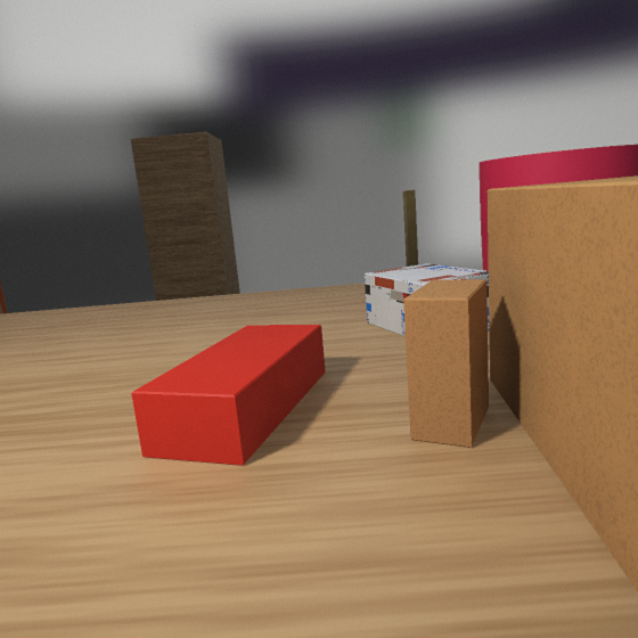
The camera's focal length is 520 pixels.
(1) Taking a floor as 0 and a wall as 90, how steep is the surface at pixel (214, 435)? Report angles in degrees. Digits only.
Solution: 90
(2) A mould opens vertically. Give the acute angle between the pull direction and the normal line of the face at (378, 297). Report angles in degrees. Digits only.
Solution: 90
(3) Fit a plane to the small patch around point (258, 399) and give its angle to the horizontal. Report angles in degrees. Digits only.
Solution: 90
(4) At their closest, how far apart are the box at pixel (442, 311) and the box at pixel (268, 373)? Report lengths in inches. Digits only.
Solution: 3
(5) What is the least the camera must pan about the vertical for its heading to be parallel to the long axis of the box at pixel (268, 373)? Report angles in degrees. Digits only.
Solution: 19
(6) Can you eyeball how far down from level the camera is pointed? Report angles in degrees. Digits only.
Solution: 13
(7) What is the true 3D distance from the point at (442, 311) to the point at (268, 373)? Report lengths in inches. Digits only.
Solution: 4
